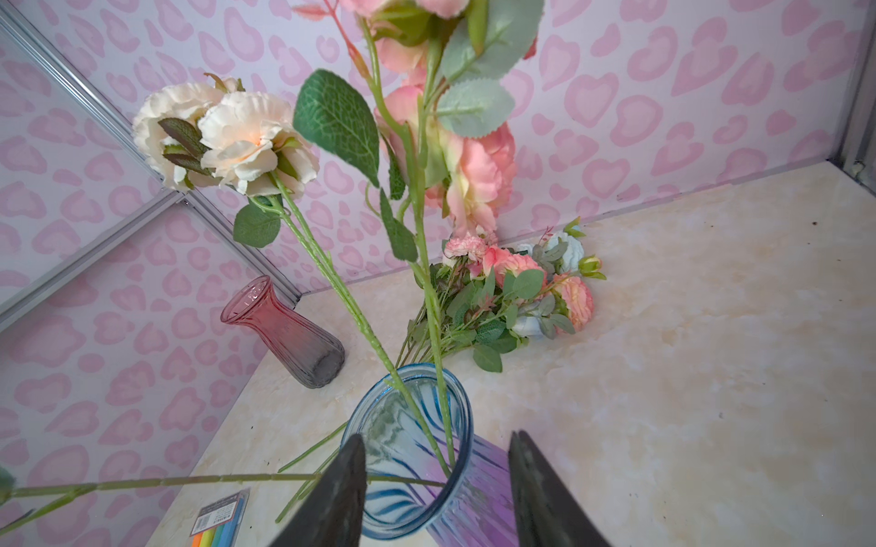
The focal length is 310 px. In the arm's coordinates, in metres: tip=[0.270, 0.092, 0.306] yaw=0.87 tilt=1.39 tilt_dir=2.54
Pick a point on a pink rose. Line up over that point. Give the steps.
Pink rose: pixel (570, 286)
Going straight down, the gripper lands: below the picture
Gap right in the picture ≈ 0.084 m
Gap up in the picture ≈ 0.265 m
Picture right, in the arm's axes = (cos(yaw), sin(yaw)) = (cos(0.87), sin(0.87)) = (0.645, 0.764)
Picture up, in the arm's axes = (-sin(yaw), cos(yaw)) = (-0.764, 0.645)
Move = gap right · picture right + gap up · picture up = 0.084 · (0.645, 0.764) + 0.265 · (-0.764, 0.645) = (-0.148, 0.235) m
Goal = tip + move = (0.270, 0.092) + (-0.148, 0.235) = (0.122, 0.327) m
Distance to move = √((-0.148)² + 0.235²) = 0.278 m
Lined up already (within 0.02 m)? 0.278 ≥ 0.02, so no
